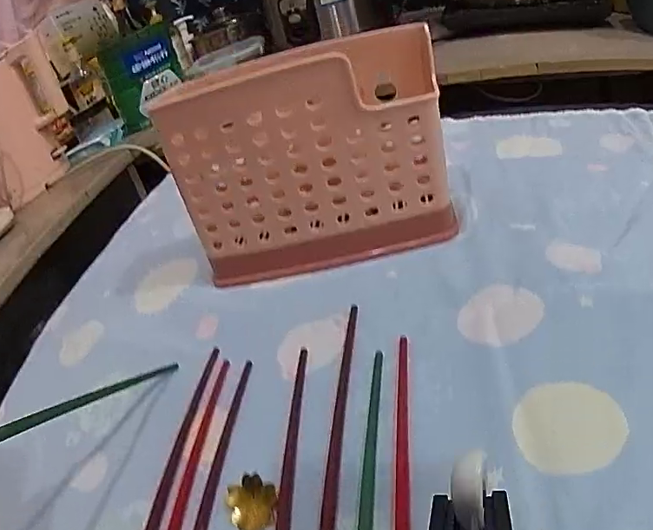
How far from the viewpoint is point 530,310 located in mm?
281

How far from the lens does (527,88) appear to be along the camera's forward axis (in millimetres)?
711

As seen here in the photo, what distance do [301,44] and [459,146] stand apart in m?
0.596

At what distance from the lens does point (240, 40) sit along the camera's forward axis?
114.4 centimetres

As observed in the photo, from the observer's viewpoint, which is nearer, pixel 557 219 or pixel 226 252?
pixel 557 219

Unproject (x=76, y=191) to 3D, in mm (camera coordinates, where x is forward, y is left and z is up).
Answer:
(679, 345, 114)

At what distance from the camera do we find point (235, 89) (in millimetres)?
319

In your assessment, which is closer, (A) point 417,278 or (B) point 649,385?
(B) point 649,385

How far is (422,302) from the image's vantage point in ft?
1.038

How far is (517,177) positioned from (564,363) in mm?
213

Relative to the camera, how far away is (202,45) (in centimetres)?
115.7

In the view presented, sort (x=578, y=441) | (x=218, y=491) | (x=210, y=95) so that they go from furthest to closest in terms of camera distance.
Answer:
(x=210, y=95)
(x=218, y=491)
(x=578, y=441)

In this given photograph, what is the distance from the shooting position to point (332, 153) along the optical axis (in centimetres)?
33.9

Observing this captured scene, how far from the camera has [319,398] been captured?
11.04 inches

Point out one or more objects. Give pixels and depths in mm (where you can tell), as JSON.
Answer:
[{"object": "white ceramic spoon", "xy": [470, 488]}, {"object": "holder", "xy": [301, 177], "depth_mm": 349}]

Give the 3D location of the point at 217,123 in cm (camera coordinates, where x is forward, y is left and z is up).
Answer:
(33.4, 7.3, 9.1)

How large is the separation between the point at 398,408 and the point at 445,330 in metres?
0.058

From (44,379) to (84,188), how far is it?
0.341 meters
